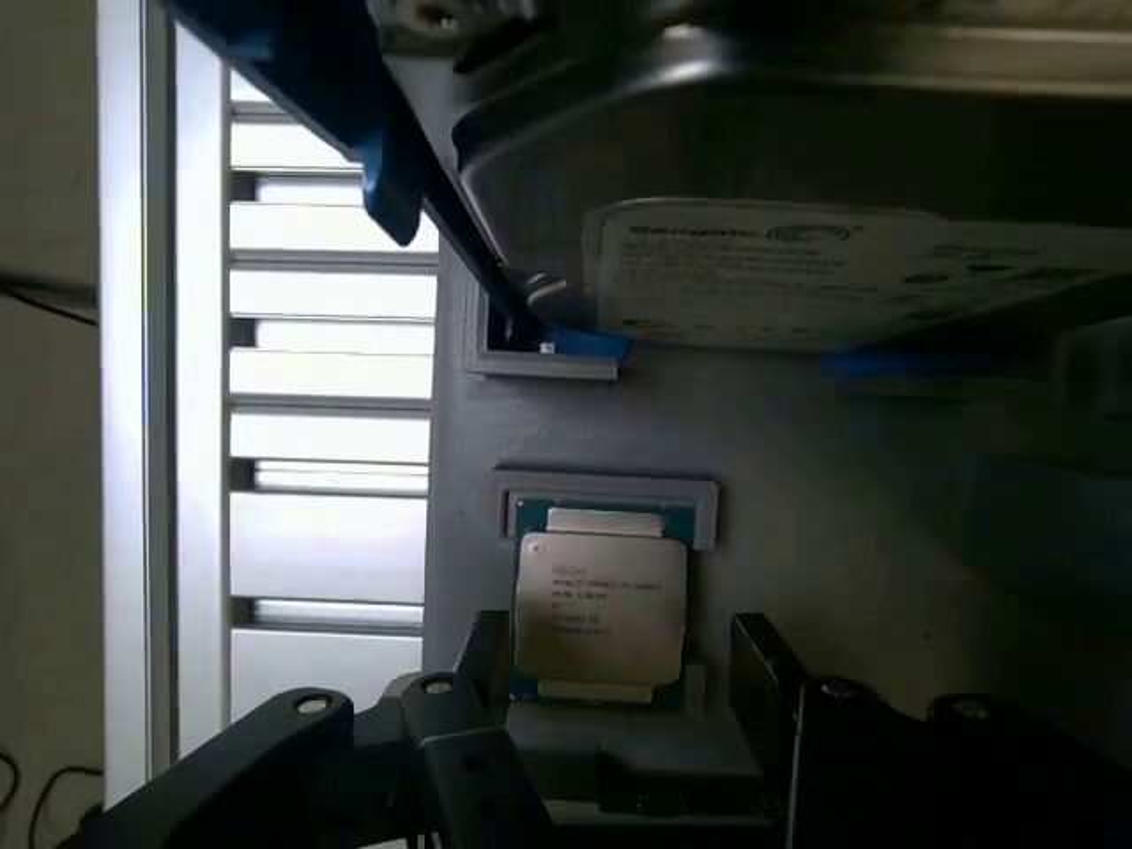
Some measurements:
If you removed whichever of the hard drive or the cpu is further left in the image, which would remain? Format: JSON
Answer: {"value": "the hard drive"}
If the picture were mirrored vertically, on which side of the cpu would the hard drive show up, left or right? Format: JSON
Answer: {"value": "right"}
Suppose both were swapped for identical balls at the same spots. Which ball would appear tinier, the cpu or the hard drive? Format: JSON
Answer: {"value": "the cpu"}
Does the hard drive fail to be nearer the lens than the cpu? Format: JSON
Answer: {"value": "no"}
